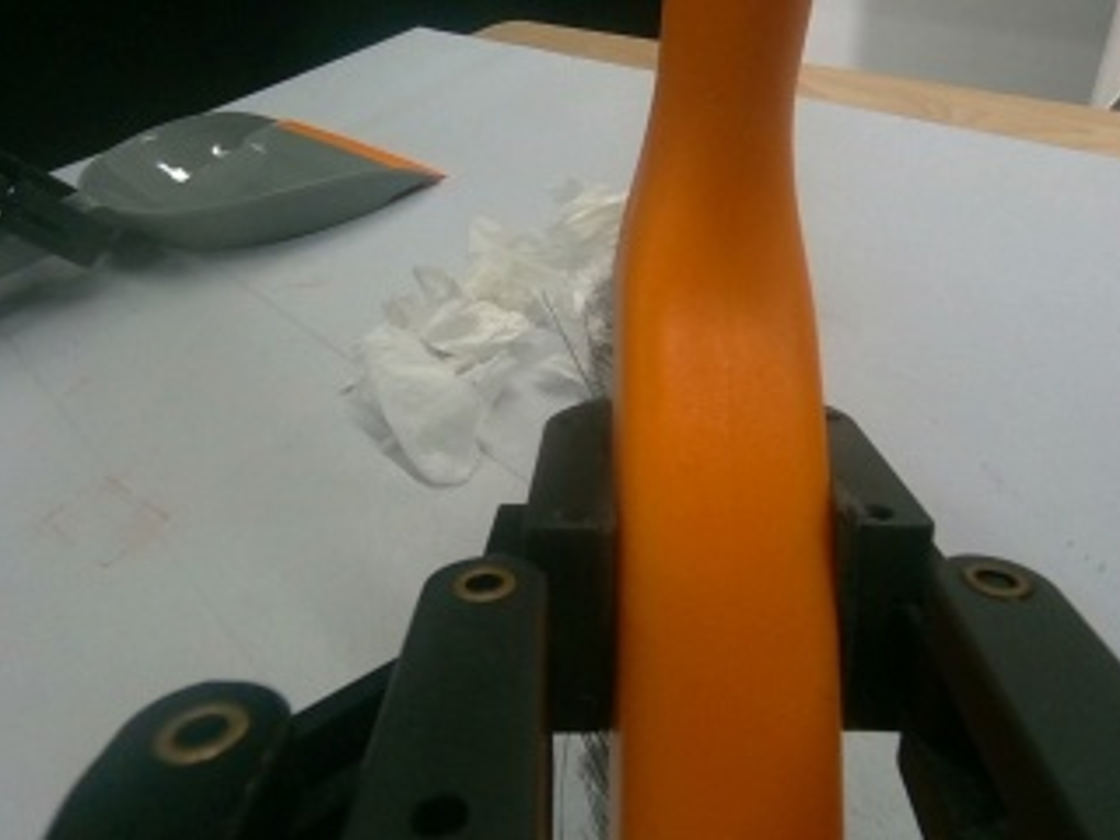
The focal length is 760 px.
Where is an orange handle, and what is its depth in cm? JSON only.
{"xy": [726, 673], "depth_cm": 7.3}
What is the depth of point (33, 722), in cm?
20.1
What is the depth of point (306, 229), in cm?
38.8
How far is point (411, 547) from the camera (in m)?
0.23
